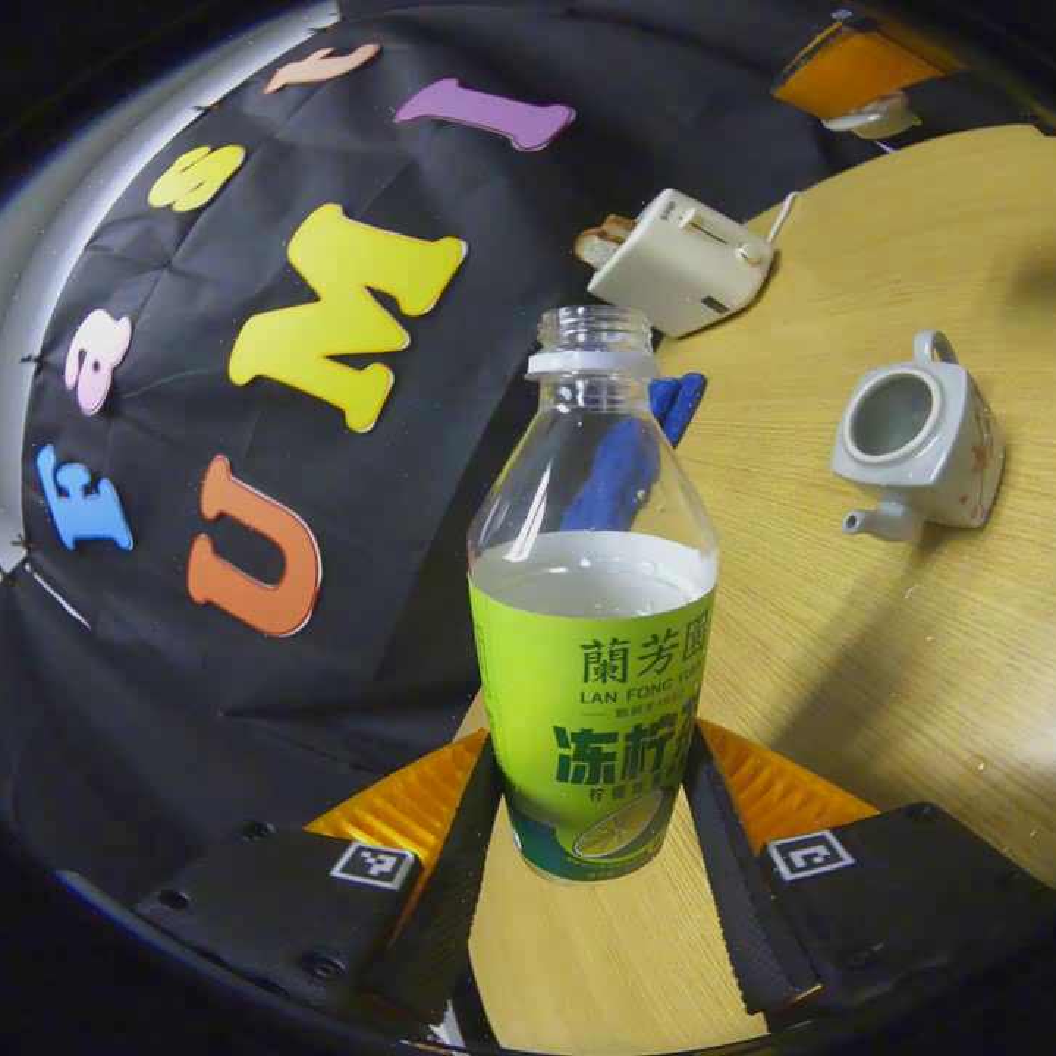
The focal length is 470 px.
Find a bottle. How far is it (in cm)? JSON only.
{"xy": [593, 555], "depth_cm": 9.2}
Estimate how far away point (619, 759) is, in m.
0.100
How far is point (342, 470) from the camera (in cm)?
59.8
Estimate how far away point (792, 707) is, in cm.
19.2
